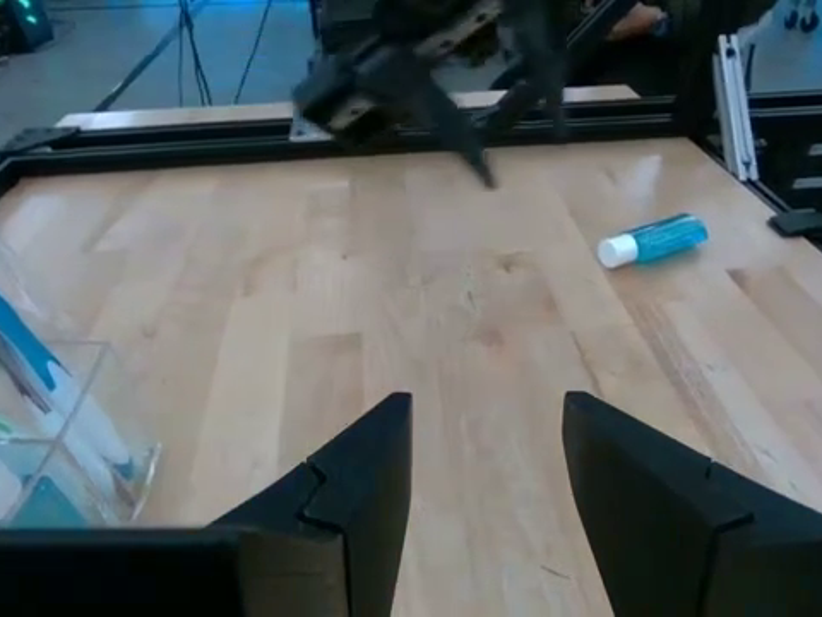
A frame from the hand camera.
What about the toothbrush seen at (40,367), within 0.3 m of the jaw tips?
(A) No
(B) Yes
B
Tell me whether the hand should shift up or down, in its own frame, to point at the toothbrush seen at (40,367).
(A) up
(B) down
B
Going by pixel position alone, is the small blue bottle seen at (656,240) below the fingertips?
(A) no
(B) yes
A
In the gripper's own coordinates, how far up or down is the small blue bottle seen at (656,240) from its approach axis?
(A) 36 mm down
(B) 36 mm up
A
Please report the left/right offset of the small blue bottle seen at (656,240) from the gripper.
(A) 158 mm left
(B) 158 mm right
B
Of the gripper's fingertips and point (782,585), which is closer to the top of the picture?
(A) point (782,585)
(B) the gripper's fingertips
B
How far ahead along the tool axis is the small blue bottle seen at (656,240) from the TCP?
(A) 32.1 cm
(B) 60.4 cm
A
